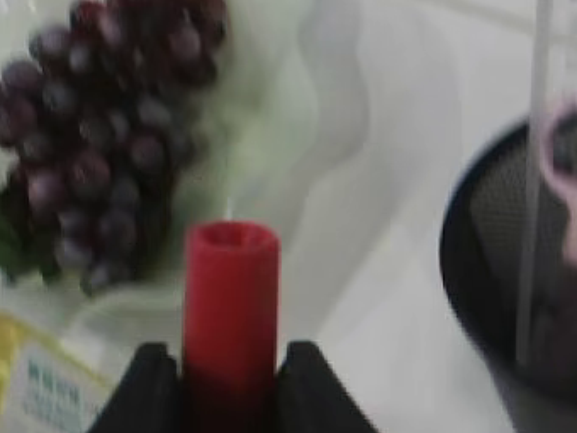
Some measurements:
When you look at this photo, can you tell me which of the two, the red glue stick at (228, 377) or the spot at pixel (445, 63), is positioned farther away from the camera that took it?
the spot at pixel (445, 63)
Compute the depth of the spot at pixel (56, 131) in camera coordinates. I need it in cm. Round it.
37 centimeters
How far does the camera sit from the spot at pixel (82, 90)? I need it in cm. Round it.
39 centimeters
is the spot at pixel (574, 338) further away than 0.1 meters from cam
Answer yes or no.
yes
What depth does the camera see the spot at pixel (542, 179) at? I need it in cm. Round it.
24 centimeters
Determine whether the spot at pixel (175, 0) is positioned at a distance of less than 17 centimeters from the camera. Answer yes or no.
no
